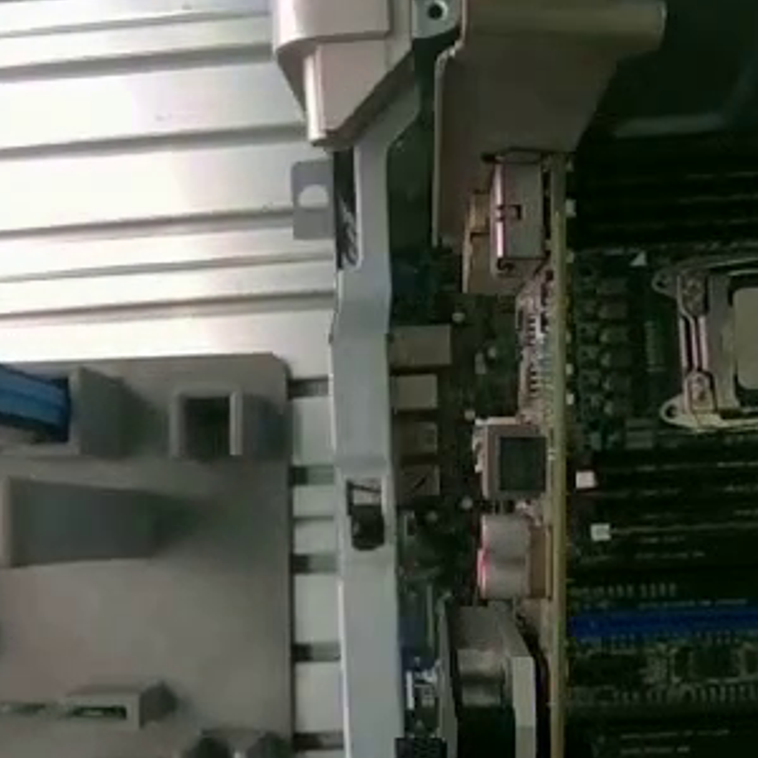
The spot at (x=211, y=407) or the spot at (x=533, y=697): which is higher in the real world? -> Of the spot at (x=211, y=407) and the spot at (x=533, y=697), the spot at (x=533, y=697) is higher.
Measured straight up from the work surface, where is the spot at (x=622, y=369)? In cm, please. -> Relative to the work surface, the height of the spot at (x=622, y=369) is 1.9 cm.
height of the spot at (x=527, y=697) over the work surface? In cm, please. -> Measured up from the work surface, the spot at (x=527, y=697) is at 31.3 cm.
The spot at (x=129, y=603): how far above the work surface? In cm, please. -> Measured up from the work surface, the spot at (x=129, y=603) is at 0.0 cm.
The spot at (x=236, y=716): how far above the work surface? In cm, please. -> Measured up from the work surface, the spot at (x=236, y=716) is at 0.0 cm.
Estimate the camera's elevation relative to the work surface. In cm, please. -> The camera is 44.5 cm above the work surface.
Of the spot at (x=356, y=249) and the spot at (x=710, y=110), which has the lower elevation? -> Of the spot at (x=356, y=249) and the spot at (x=710, y=110), the spot at (x=710, y=110) is lower.
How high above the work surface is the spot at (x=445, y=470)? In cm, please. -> The spot at (x=445, y=470) is 2.1 cm above the work surface.
